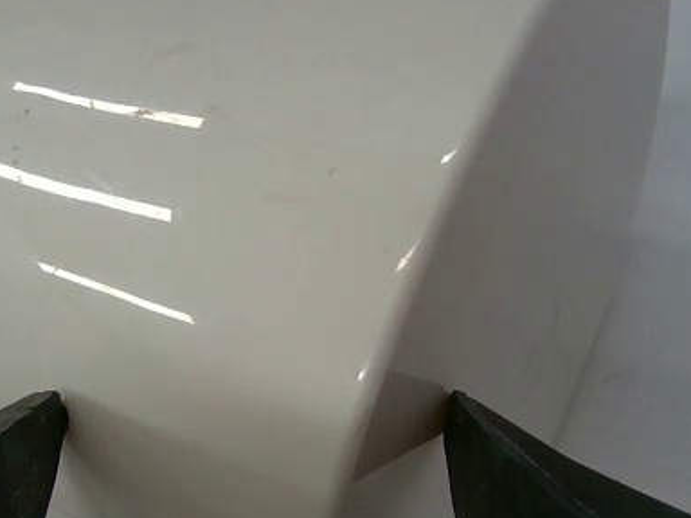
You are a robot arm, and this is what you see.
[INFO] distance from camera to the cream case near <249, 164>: 119 mm
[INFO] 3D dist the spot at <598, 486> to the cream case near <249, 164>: 73 mm
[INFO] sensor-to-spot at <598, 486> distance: 97 mm
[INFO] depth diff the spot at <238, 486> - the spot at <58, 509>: -34 mm
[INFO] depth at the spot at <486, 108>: 114 mm
